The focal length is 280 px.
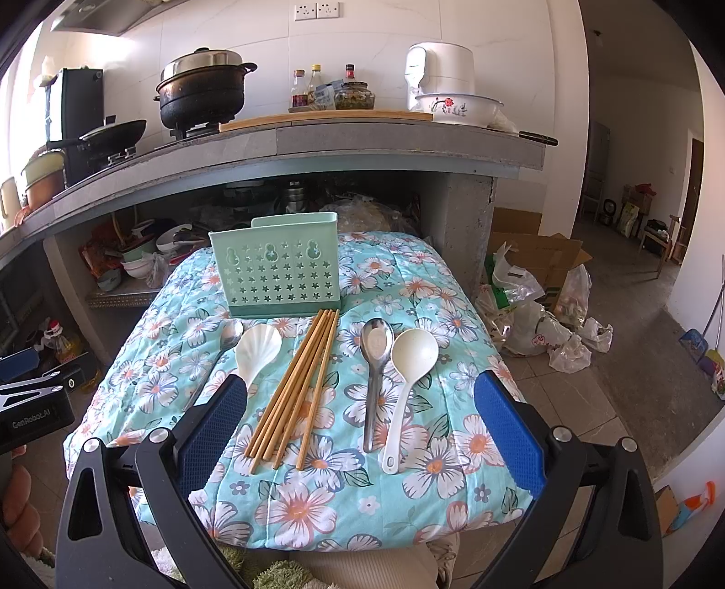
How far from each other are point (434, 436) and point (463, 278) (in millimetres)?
577

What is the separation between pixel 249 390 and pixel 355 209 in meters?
0.546

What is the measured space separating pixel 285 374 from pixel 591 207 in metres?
4.421

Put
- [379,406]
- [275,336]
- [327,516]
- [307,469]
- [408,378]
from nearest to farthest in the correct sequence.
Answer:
1. [327,516]
2. [307,469]
3. [379,406]
4. [408,378]
5. [275,336]

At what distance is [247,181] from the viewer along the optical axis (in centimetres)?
87.7

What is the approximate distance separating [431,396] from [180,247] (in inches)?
34.06

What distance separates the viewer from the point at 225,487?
0.191m

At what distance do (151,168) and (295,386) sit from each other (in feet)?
1.928

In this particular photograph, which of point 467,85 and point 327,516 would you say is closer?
point 327,516

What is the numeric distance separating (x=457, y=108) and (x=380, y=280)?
1.393 ft

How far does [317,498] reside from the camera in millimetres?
192

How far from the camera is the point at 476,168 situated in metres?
0.577

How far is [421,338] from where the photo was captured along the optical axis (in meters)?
0.336

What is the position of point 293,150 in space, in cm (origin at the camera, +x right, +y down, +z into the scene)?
(-13.5, -28.7, 49.3)

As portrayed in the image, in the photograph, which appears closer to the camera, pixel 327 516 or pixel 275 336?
pixel 327 516

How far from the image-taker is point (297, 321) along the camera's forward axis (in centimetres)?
40.7

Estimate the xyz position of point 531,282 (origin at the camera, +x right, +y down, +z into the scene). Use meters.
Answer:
(0.516, -0.038, 0.748)

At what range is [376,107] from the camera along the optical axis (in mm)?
906

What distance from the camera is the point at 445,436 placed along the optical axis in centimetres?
24.8

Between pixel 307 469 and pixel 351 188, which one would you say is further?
pixel 351 188

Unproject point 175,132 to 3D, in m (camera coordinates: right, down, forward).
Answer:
(-0.603, -0.529, 0.647)

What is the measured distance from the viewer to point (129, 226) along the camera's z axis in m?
0.965

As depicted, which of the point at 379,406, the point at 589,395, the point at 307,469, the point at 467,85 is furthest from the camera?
the point at 589,395
